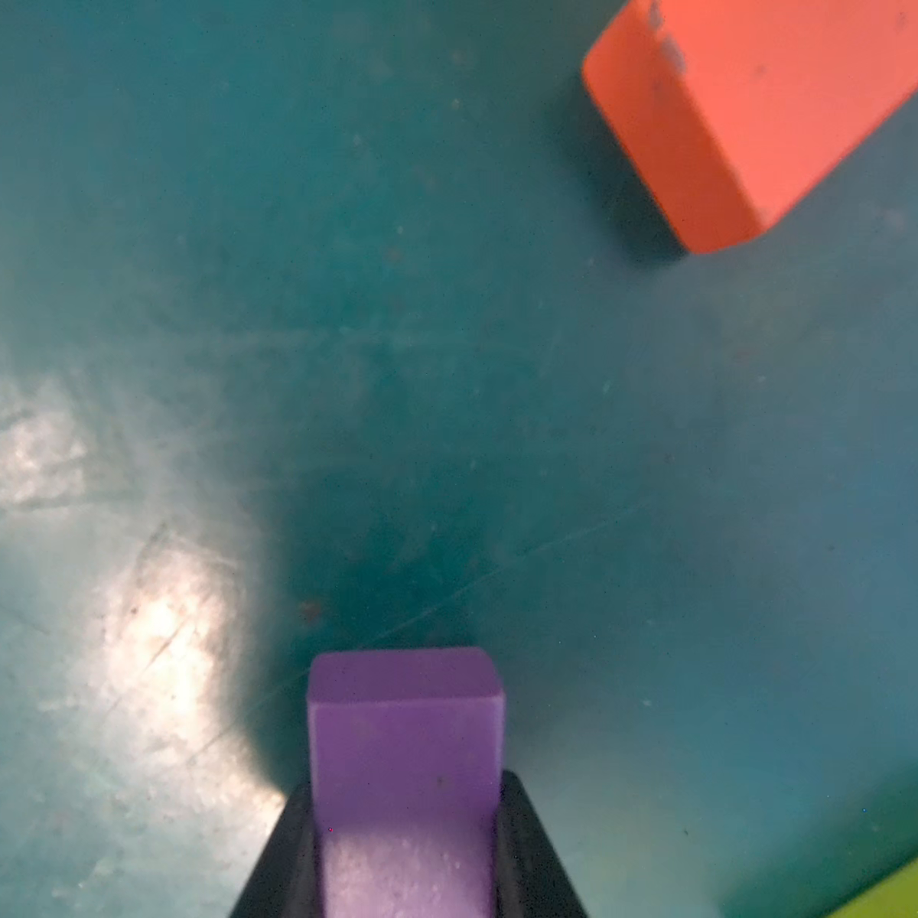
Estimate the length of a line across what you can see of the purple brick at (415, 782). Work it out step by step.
Real size ≈ 2.9 cm
Edge pixels: (311, 782), (499, 782)
Apparent size = 499 - 311 = 188 px
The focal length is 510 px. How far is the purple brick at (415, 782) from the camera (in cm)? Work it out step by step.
Distance = focal length × real size / apparent size = 510 × 2.9 / 188 = 7.9 cm
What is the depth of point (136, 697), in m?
0.087
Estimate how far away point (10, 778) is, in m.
0.088
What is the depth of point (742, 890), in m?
0.108
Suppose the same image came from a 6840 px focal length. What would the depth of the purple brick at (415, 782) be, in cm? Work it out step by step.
Distance = focal length × real size / apparent size = 6840 × 2.9 / 188 = 105.5 cm
